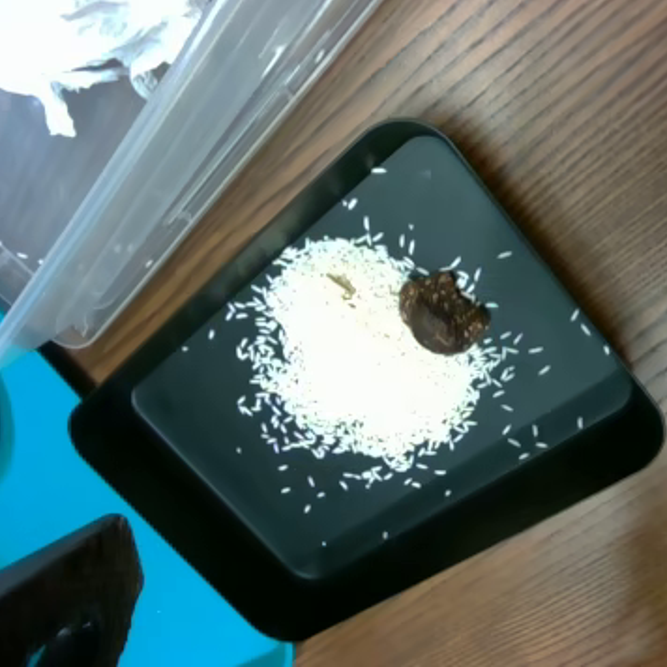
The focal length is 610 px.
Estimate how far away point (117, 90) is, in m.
0.288
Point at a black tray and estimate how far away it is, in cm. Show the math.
Position in the image: (583, 452)
Endpoints: (234, 257), (469, 556)
Span in the image = √((469 − 234)² + (556 − 257)²) = 380 px
Physical span ≈ 19.9 cm
Depth = focal length × physical span / span in the image = 610 × 19.9 / 380 = 31.9 cm
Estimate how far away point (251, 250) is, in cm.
31.0
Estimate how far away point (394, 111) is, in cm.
27.2
